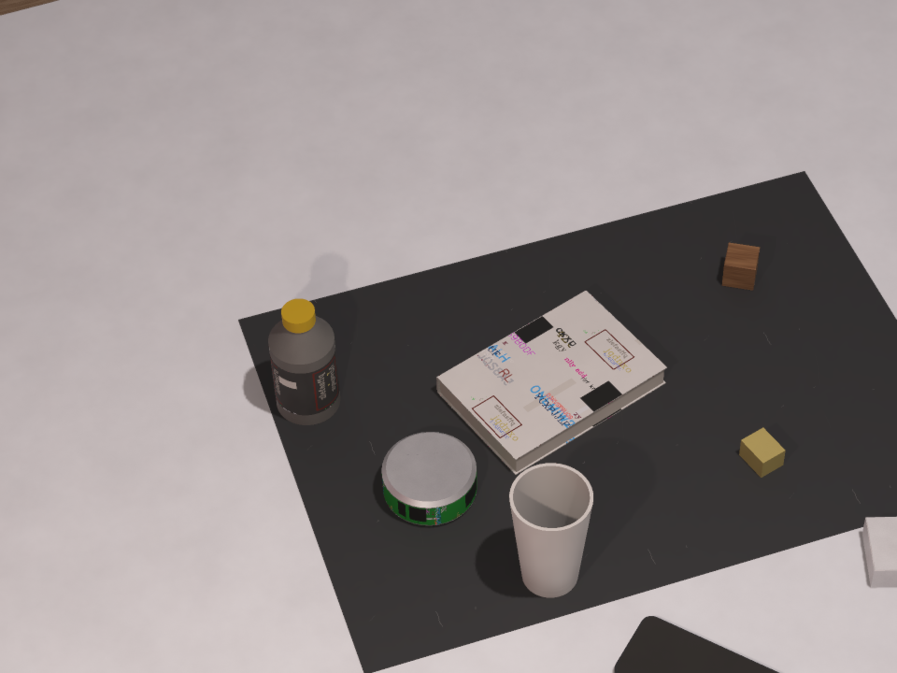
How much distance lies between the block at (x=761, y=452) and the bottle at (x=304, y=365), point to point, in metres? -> about 0.42 meters
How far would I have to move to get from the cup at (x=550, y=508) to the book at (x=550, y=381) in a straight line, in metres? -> about 0.18 meters
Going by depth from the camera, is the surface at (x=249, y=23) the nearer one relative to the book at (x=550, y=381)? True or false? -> false
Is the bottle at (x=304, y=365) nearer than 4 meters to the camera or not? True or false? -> true
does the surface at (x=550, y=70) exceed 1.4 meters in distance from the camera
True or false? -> true
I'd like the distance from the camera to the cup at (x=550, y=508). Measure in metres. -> about 1.88 meters
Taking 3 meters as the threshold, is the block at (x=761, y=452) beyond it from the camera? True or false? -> false
